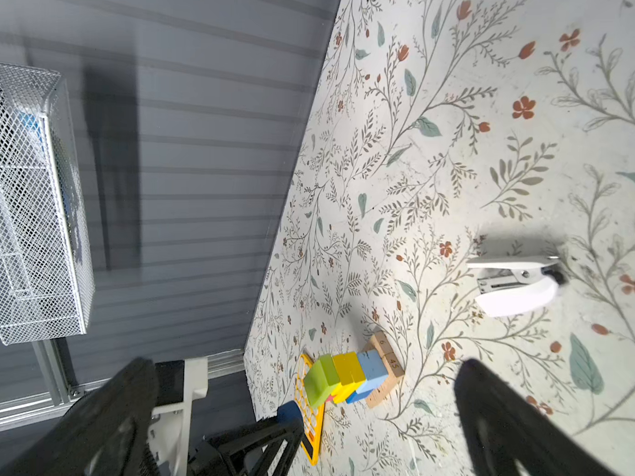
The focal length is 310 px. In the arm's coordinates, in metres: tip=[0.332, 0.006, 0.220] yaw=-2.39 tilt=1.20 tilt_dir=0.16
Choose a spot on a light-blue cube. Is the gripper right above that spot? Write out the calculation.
Light-blue cube: pixel (375, 370)
Going straight down, the gripper lands at: (616, 300)
Gap right in the picture ~ -0.199 m
Gap up in the picture ~ -0.109 m
Picture right, in the arm's axes = (cos(yaw), sin(yaw)) = (cos(-2.39), sin(-2.39)) = (-0.731, -0.683)
Picture up, in the arm's axes = (-sin(yaw), cos(yaw)) = (0.683, -0.731)
Move = gap right * picture right + gap up * picture up = -0.199 * (-0.731, -0.683) + (-0.109) * (0.683, -0.731) = (0.071, 0.216) m
New position = tip + move = (0.332, 0.006) + (0.071, 0.216) = (0.403, 0.222) m
Length of the move = sqrt(0.071**2 + 0.216**2) = 0.227 m
Lined up (within 0.02 m)? 0.227 >= 0.02, so no
